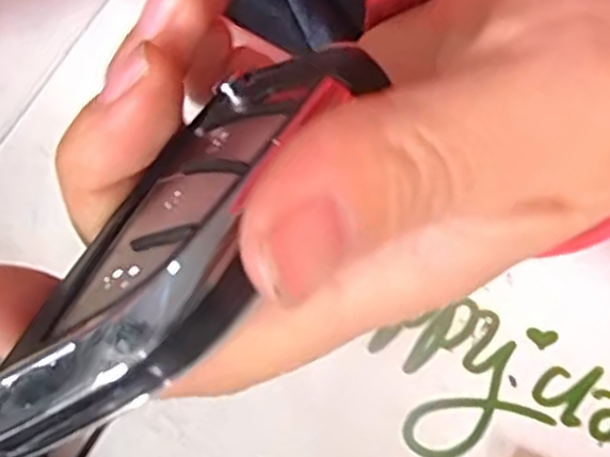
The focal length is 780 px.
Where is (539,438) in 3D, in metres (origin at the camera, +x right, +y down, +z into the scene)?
(0.046, 0.041, 0.154)

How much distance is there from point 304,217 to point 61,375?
37mm

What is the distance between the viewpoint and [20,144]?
0.17 m

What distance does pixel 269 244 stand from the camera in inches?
3.52

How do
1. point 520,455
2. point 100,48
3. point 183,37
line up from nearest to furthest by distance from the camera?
point 183,37 < point 520,455 < point 100,48

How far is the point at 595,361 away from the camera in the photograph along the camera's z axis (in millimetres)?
158

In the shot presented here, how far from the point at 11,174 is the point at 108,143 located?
0.202 feet

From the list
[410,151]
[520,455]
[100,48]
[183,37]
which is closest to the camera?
[410,151]

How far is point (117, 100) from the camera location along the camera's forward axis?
11.7 centimetres

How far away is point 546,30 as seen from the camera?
10.4 cm

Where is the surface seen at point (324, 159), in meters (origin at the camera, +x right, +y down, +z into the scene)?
(0.002, -0.008, 0.094)

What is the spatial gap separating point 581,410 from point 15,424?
4.27 inches

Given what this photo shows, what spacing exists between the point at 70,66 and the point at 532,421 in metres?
0.13

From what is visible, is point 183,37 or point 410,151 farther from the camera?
point 183,37

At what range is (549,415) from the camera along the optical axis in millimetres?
155

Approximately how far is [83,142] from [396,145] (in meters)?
0.05

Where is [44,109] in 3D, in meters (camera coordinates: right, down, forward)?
(-0.059, -0.027, 0.174)

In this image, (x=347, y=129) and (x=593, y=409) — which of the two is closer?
(x=347, y=129)

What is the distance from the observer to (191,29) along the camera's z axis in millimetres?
127

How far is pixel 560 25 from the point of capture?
0.339ft

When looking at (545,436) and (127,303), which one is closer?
(127,303)

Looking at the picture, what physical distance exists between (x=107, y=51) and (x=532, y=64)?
0.367 feet

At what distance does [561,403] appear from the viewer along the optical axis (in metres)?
0.16
